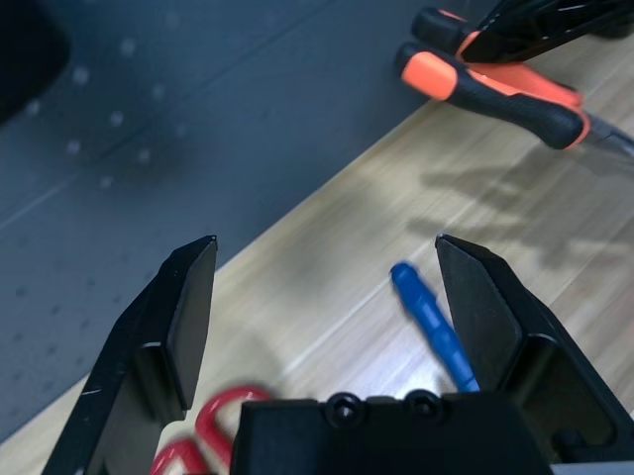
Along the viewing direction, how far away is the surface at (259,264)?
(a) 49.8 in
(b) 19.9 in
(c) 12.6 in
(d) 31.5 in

c

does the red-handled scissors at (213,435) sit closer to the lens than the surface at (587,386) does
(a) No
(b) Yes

a

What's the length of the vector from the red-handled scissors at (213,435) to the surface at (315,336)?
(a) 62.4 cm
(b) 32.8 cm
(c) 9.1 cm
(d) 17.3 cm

c

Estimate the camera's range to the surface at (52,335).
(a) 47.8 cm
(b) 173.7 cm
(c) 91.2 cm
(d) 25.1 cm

d

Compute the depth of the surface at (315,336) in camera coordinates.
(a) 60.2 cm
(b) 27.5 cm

b

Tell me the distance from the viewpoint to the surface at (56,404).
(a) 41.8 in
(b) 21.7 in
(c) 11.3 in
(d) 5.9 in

c

